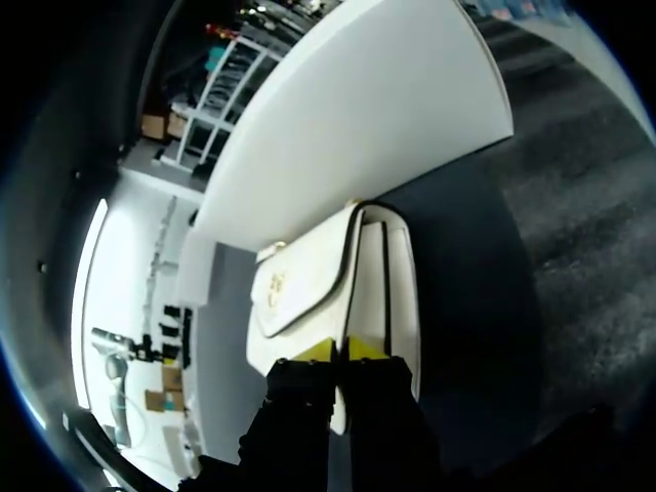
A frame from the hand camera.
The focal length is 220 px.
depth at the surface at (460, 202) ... 15.2 centimetres.
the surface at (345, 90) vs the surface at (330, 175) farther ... The surface at (330, 175).
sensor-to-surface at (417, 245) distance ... 17.2 centimetres.
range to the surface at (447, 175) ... 16.5 centimetres.
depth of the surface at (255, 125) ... 14.3 centimetres.
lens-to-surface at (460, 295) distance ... 13.7 centimetres.
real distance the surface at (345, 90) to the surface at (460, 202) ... 12.2 centimetres.
